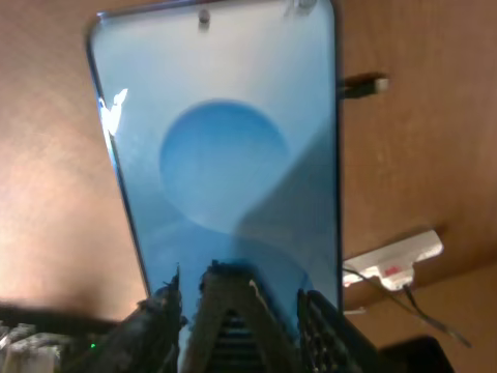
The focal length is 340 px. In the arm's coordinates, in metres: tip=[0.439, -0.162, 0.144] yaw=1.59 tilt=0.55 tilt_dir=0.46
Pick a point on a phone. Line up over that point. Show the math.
Phone: pixel (214, 70)
Spot straight below the gripper: (219, 211)
Offset right in the image ≈ 0.006 m
Offset up in the image ≈ 0.037 m
Image right, in the arm's axes = (cos(yaw), sin(yaw)) = (cos(1.59), sin(1.59)) = (-0.019, 1.000)
Image up, in the arm's axes = (-sin(yaw), cos(yaw)) = (-1.000, -0.019)
Move = offset right · image right + offset up · image up = 0.006 · (-0.019, 1.000) + 0.037 · (-1.000, -0.019) = (-0.037, 0.005) m
Goal = tip + move = (0.439, -0.162) + (-0.037, 0.005) = (0.402, -0.157) m
Distance to move = √((-0.037)² + 0.005²) = 0.037 m
Lined up to begin with (within 0.02 m)? 0.037 ≥ 0.02, so no
